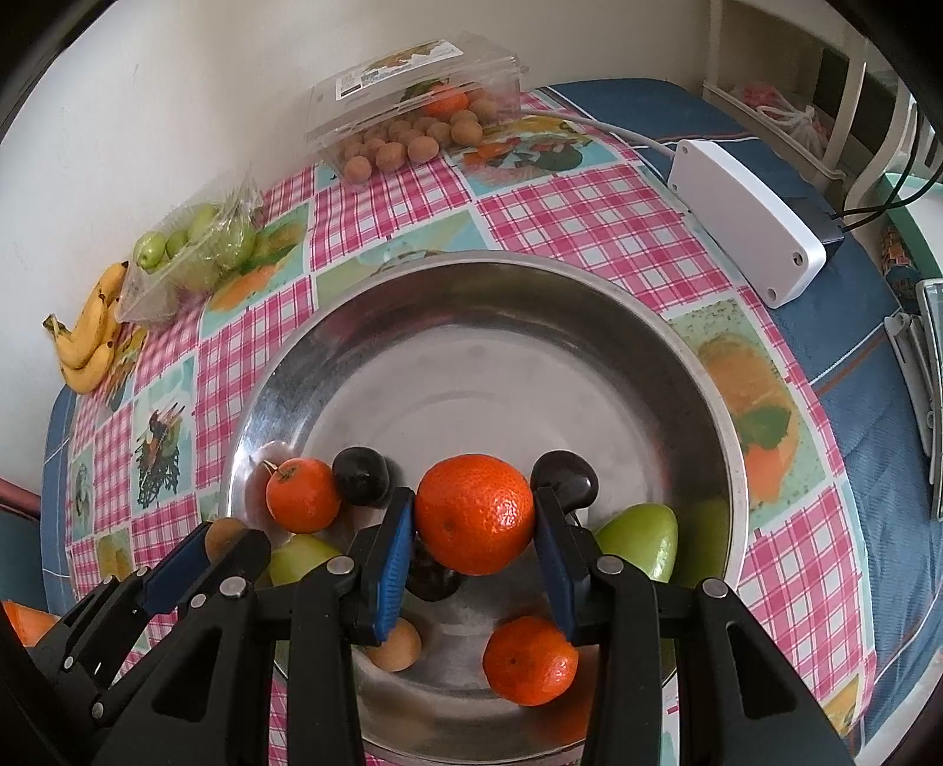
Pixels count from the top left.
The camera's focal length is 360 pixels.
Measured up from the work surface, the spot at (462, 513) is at 0.057 metres.
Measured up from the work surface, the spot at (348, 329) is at 0.020 metres.
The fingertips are 0.027 metres off the work surface.
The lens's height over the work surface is 0.159 metres.
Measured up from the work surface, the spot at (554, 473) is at 0.019 metres.
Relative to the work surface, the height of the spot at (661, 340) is 0.032 metres.
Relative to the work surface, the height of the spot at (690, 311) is 0.000 metres.
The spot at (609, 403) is 0.000 metres above the work surface.
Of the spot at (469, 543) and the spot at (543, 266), the spot at (543, 266) is lower.
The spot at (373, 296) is 0.027 metres above the work surface.
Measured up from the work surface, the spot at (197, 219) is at 0.036 metres.
